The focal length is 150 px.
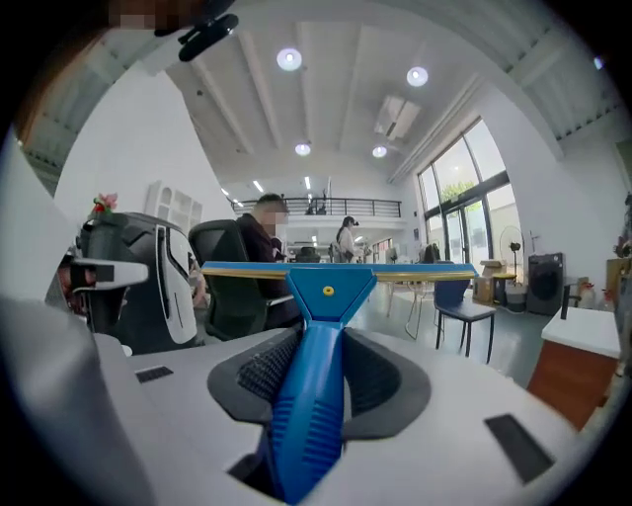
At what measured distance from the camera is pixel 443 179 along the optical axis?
3.919 meters

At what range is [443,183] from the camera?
3.950 m

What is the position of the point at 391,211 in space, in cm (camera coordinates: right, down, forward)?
(327.1, -197.5, 629.5)

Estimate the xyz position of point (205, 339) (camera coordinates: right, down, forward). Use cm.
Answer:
(-125.3, 92.7, 128.5)

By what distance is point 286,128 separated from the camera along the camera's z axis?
4618 mm

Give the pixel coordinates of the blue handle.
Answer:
(308,416)

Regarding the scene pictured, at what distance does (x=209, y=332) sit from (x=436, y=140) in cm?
668.2

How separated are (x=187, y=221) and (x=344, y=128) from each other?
18.337 feet

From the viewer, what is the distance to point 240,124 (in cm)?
404.0

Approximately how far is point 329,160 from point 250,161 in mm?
3433

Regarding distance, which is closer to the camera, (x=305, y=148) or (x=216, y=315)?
(x=216, y=315)

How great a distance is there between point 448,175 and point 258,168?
286.88 inches

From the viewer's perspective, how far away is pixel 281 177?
595.3cm

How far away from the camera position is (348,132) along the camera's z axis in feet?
15.250

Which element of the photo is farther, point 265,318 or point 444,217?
point 444,217

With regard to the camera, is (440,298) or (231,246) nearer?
(231,246)

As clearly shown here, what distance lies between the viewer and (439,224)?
4.423 m

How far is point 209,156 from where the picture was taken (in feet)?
16.622
